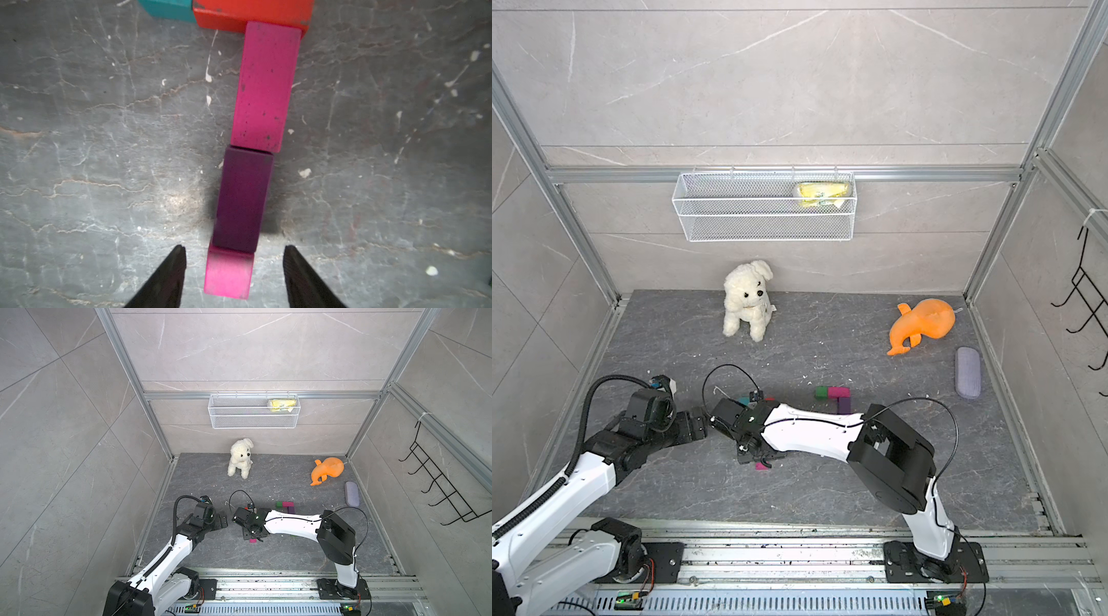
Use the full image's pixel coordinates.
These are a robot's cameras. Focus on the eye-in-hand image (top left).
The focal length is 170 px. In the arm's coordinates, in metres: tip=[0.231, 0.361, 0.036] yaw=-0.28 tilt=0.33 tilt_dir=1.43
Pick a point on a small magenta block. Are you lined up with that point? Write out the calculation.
Small magenta block: pixel (229, 274)
Where the gripper would land: (239, 240)
Gap right in the image: about -0.005 m
Gap up in the image: about -0.021 m
Image right, in the arm's axes = (cos(yaw), sin(yaw)) = (cos(-0.28), sin(-0.28)) = (0.961, -0.276)
Image up, in the arm's axes = (-sin(yaw), cos(yaw)) = (0.276, 0.961)
Move = gap right * image right + gap up * image up = -0.005 * (0.961, -0.276) + (-0.021) * (0.276, 0.961) = (-0.011, -0.019) m
Target = tip + move = (0.231, 0.361) + (-0.011, -0.019) = (0.220, 0.342) m
Distance to move = sqrt((-0.011)^2 + (-0.019)^2) = 0.022 m
Lined up (within 0.02 m)? 0.022 >= 0.02, so no
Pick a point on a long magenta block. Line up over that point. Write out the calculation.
Long magenta block: pixel (266, 85)
Where the gripper would land: (239, 240)
Gap right in the image: about 0.013 m
Gap up in the image: about 0.085 m
Image right, in the arm's axes = (cos(yaw), sin(yaw)) = (cos(-0.28), sin(-0.28)) = (0.961, -0.276)
Image up, in the arm's axes = (-sin(yaw), cos(yaw)) = (0.276, 0.961)
Move = gap right * image right + gap up * image up = 0.013 * (0.961, -0.276) + 0.085 * (0.276, 0.961) = (0.036, 0.078) m
Target = tip + move = (0.231, 0.361) + (0.036, 0.078) = (0.267, 0.439) m
Distance to move = sqrt(0.036^2 + 0.078^2) = 0.086 m
Already lined up (within 0.02 m)? 0.086 >= 0.02, so no
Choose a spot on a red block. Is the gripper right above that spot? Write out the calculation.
Red block: pixel (252, 13)
Where the gripper would land: (239, 240)
Gap right in the image: about 0.005 m
Gap up in the image: about 0.116 m
Image right, in the arm's axes = (cos(yaw), sin(yaw)) = (cos(-0.28), sin(-0.28)) = (0.961, -0.276)
Image up, in the arm's axes = (-sin(yaw), cos(yaw)) = (0.276, 0.961)
Move = gap right * image right + gap up * image up = 0.005 * (0.961, -0.276) + 0.116 * (0.276, 0.961) = (0.037, 0.110) m
Target = tip + move = (0.231, 0.361) + (0.037, 0.110) = (0.268, 0.471) m
Distance to move = sqrt(0.037^2 + 0.110^2) = 0.116 m
Lined up (within 0.02 m)? 0.116 >= 0.02, so no
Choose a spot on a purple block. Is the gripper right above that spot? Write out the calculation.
Purple block: pixel (243, 202)
Where the gripper would land: (239, 240)
Gap right in the image: about 0.003 m
Gap up in the image: about 0.023 m
Image right, in the arm's axes = (cos(yaw), sin(yaw)) = (cos(-0.28), sin(-0.28)) = (0.961, -0.276)
Image up, in the arm's axes = (-sin(yaw), cos(yaw)) = (0.276, 0.961)
Move = gap right * image right + gap up * image up = 0.003 * (0.961, -0.276) + 0.023 * (0.276, 0.961) = (0.009, 0.021) m
Target = tip + move = (0.231, 0.361) + (0.009, 0.021) = (0.240, 0.382) m
Distance to move = sqrt(0.009^2 + 0.021^2) = 0.023 m
Lined up (within 0.02 m)? 0.023 >= 0.02, so no
